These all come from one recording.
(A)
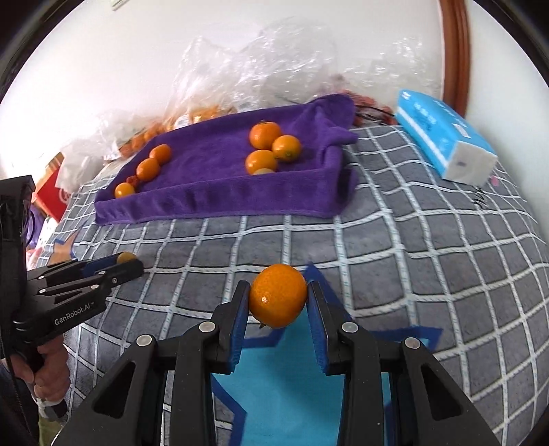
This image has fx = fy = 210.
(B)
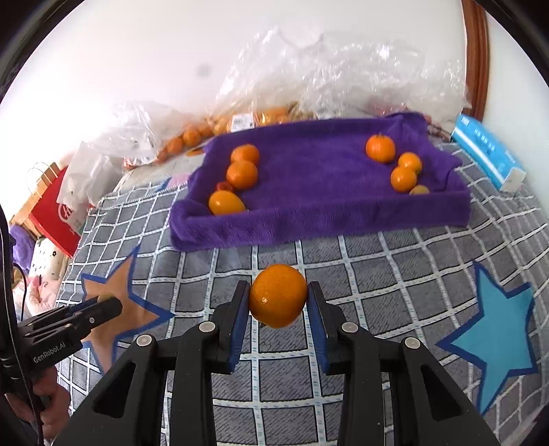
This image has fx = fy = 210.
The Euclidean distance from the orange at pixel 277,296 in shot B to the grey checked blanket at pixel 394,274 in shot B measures 123 mm.
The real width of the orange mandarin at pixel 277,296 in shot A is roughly 30 mm.
